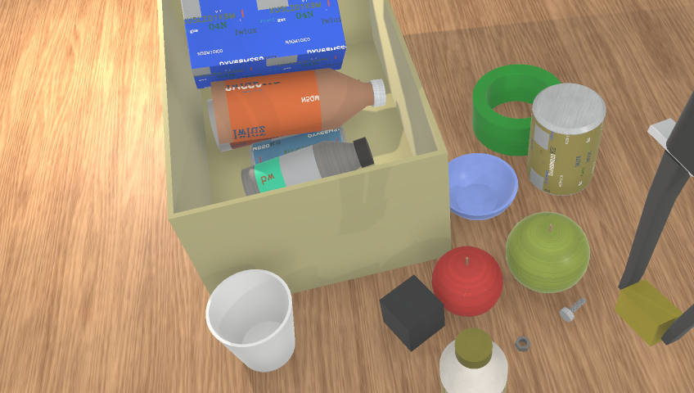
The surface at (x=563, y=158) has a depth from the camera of 770 mm.
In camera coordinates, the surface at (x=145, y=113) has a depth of 1000 mm.
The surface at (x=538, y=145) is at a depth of 779 mm.
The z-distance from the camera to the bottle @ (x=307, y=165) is 745 mm.
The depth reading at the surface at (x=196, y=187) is 805 mm.
